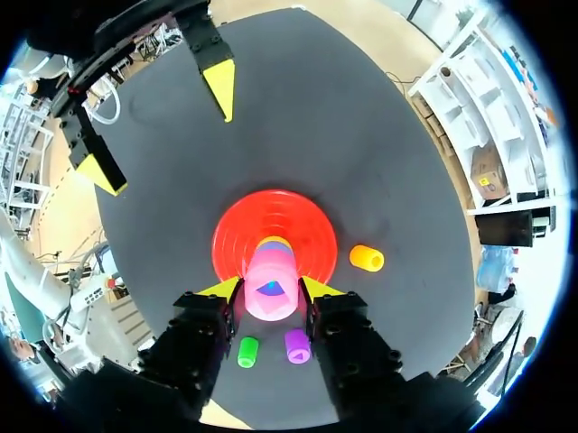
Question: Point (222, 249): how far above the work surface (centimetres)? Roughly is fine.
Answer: Its height is 2 centimetres.

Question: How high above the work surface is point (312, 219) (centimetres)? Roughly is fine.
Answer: Its height is 2 centimetres.

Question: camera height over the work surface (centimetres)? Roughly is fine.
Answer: The camera is at 26 centimetres.

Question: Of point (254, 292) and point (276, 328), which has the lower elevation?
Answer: It's point (276, 328).

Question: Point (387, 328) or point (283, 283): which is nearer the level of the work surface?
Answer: Point (387, 328) is lower.

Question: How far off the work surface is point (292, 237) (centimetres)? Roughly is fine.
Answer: Its height is 2 centimetres.

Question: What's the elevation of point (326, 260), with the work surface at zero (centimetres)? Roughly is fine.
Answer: Its height is 2 centimetres.

